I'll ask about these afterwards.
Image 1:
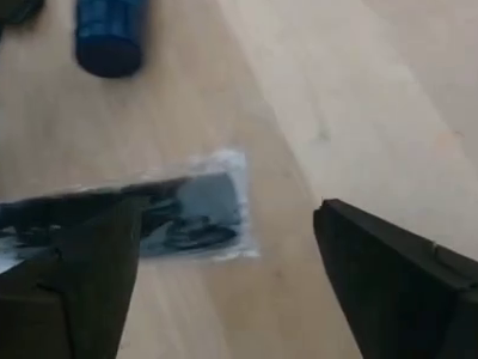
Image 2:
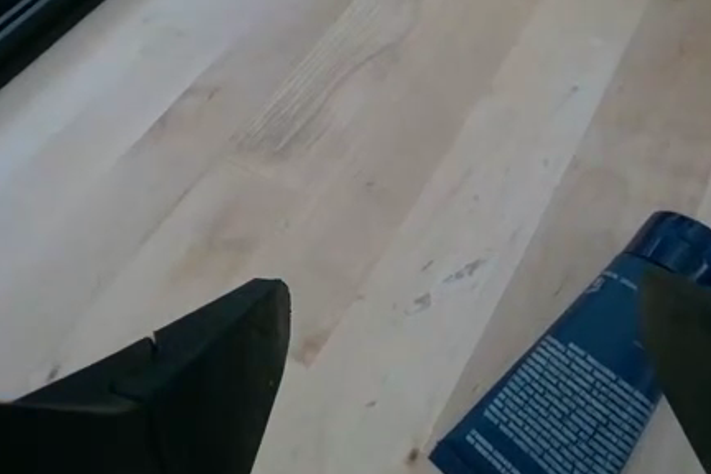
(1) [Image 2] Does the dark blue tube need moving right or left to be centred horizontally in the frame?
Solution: left
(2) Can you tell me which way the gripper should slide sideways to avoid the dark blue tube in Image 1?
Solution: right
